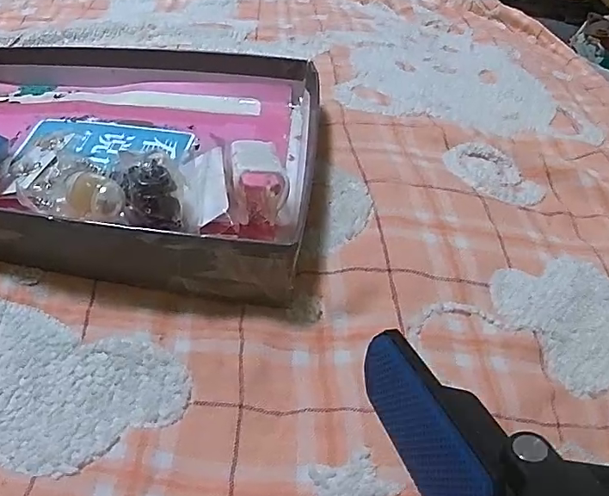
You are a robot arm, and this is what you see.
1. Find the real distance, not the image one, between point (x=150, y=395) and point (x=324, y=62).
Around 38.4cm.
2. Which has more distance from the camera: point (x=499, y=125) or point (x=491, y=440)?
Point (x=499, y=125), I'd say.
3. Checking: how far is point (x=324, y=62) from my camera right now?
Somewhere near 49.8cm.
